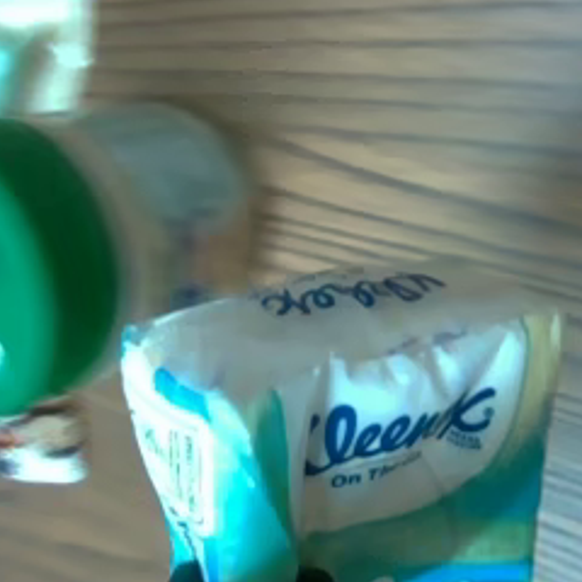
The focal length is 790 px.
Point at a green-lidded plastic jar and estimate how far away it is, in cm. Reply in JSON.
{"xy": [47, 224], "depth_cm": 15.7}
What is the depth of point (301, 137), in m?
0.21
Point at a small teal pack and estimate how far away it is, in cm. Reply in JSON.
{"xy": [343, 394], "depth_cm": 8.2}
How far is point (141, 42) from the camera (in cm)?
22.7
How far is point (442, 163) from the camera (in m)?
0.19
